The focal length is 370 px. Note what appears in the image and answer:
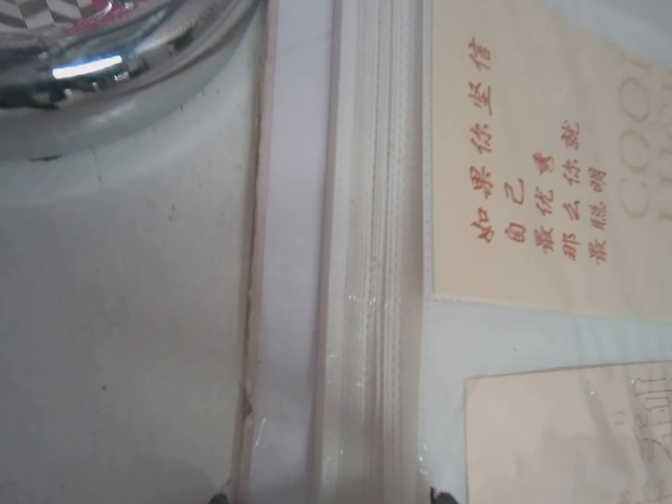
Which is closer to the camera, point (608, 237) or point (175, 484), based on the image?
point (175, 484)

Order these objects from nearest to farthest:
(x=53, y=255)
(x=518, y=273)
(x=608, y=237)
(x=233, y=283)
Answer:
(x=53, y=255) < (x=233, y=283) < (x=518, y=273) < (x=608, y=237)

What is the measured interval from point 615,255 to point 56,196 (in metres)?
0.20

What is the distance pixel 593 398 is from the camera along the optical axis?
14.4cm

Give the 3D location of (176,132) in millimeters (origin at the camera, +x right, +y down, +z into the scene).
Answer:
(-44, -30, 97)

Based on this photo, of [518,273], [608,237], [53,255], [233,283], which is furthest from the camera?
[608,237]

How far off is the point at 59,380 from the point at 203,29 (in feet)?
0.29

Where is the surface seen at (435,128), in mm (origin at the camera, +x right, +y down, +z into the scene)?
(31, -36, 125)

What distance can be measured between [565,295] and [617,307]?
0.105 feet

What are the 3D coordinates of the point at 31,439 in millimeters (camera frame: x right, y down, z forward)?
(-73, 42, 77)

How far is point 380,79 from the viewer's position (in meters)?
0.12

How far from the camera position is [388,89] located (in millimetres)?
121

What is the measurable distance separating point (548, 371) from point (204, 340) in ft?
0.38

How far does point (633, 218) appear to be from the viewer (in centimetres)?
17.1

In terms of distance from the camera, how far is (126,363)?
0.09m

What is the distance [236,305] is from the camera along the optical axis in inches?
4.11

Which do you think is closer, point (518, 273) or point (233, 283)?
point (233, 283)

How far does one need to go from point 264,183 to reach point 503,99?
92mm

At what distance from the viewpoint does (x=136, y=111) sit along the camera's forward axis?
0.09m

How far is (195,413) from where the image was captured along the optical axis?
0.10 meters

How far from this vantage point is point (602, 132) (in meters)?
0.17

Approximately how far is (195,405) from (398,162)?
3.56 inches
